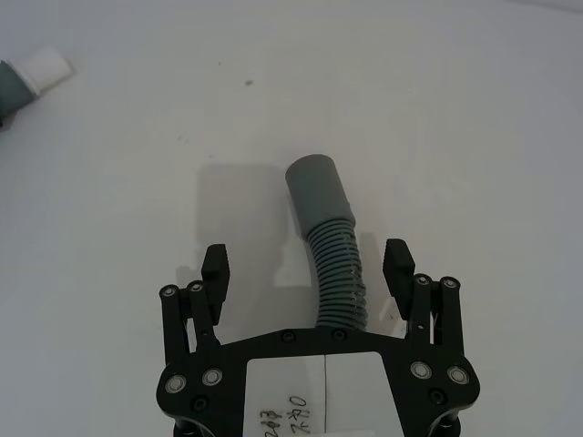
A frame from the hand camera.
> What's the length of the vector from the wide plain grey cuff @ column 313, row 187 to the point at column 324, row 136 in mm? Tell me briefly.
~58 mm
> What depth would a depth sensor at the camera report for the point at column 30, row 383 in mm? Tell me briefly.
It's 169 mm away.
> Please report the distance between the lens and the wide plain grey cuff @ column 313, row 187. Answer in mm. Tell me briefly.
173 mm from the camera.
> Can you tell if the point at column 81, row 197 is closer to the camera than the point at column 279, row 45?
Yes.
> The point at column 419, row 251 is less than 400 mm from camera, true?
Yes.
